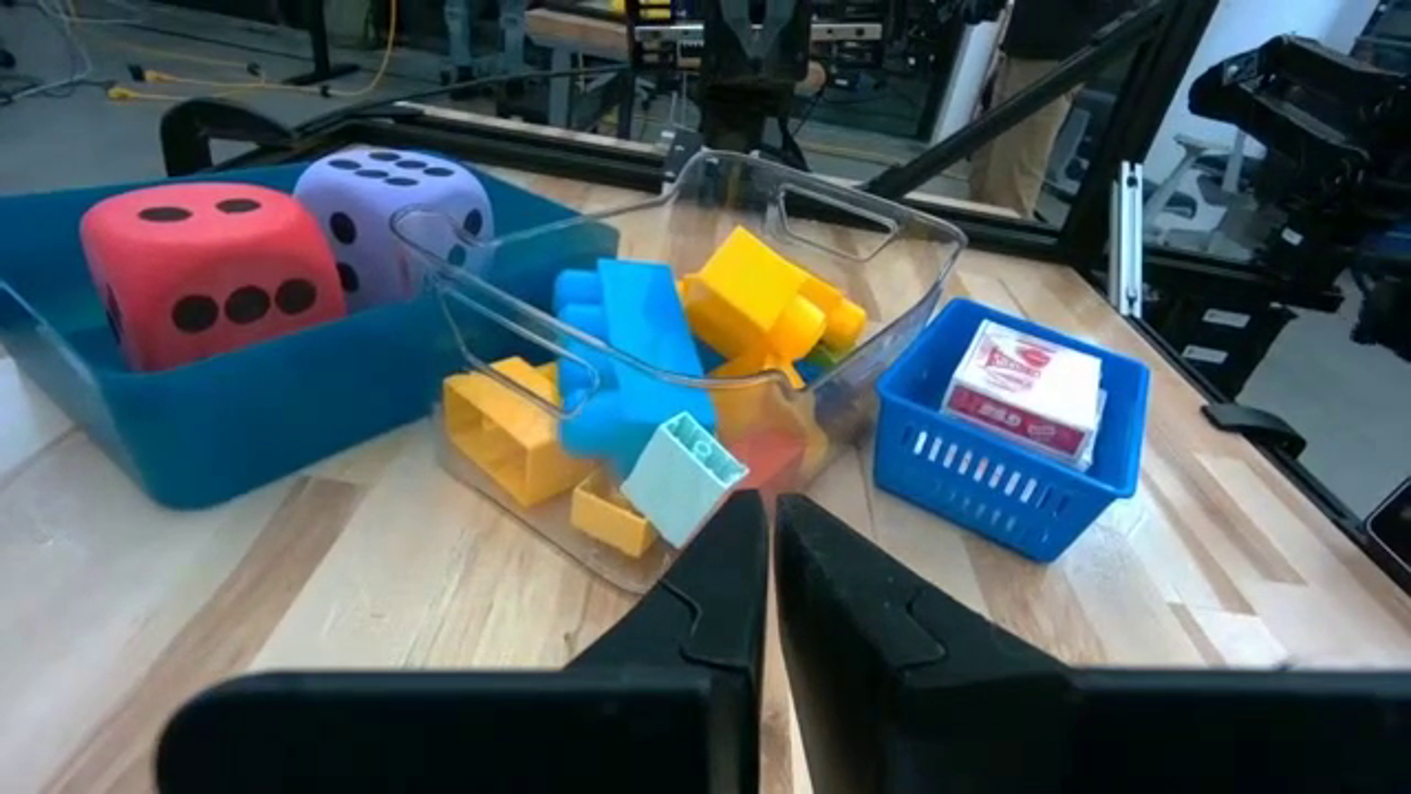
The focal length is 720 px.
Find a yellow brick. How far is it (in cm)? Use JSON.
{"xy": [605, 517], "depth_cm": 27.9}
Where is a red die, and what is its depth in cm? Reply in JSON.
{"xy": [212, 267], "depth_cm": 28.3}
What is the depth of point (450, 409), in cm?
31.5
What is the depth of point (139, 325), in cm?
27.8
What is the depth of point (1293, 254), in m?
0.735
